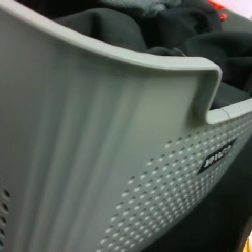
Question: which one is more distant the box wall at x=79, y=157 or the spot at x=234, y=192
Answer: In this photo, of the box wall at x=79, y=157 and the spot at x=234, y=192, the more distant one is the spot at x=234, y=192.

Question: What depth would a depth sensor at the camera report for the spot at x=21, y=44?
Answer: From the lens, the spot at x=21, y=44 is about 12.1 cm away.

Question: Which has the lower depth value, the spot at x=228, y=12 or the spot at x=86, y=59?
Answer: The nearer to the camera, of the spot at x=228, y=12 and the spot at x=86, y=59, is the spot at x=86, y=59.

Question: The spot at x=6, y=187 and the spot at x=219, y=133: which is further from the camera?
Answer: When the spot at x=6, y=187 and the spot at x=219, y=133 are compared by camera distance, the farther is the spot at x=219, y=133.

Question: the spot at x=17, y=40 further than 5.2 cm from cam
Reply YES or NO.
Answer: YES

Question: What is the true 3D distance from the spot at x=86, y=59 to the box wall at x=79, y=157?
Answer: Straight-line distance, the spot at x=86, y=59 to the box wall at x=79, y=157: 4.6 cm.

